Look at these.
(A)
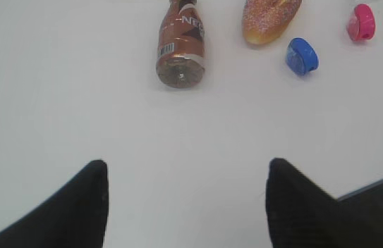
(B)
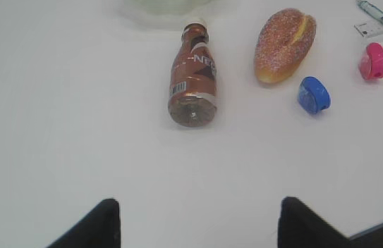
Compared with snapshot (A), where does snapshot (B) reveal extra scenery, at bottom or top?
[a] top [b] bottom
a
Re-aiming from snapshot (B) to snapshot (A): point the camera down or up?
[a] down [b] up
a
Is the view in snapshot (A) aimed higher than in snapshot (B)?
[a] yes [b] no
b
